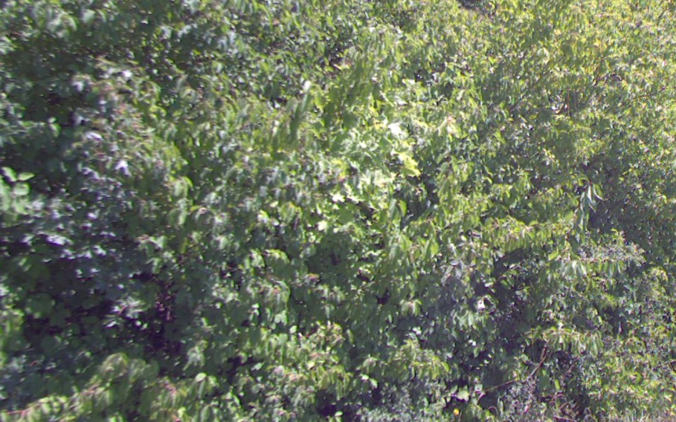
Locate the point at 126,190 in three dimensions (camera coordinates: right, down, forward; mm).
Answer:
(-770, -77, 2891)

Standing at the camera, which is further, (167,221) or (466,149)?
(466,149)

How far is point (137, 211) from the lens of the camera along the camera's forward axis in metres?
3.29

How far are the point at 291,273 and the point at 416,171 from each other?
893mm

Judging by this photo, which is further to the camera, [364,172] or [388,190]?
[388,190]

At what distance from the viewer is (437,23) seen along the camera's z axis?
513 centimetres

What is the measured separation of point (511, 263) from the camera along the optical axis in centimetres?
470

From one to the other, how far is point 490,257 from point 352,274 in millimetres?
971

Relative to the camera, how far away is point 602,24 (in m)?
5.64

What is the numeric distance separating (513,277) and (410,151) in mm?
1106

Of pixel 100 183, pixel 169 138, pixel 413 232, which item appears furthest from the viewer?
pixel 413 232

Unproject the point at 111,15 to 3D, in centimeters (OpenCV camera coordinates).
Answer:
(-88, -75, 306)

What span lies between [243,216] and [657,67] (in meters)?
3.91

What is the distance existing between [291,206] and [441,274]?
0.94 metres

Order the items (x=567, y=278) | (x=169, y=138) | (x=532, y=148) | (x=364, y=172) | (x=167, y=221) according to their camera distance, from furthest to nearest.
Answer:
1. (x=532, y=148)
2. (x=567, y=278)
3. (x=364, y=172)
4. (x=169, y=138)
5. (x=167, y=221)

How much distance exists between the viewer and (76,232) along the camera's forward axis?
10.3ft

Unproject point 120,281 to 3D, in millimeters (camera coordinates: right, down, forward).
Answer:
(-948, 299, 3476)

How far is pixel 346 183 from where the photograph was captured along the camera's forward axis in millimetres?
3904

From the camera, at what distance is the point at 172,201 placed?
129 inches

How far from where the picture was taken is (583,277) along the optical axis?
4.93 m

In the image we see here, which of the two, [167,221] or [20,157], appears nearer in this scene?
[167,221]

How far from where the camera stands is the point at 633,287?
518 cm

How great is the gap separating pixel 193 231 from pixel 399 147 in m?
1.40
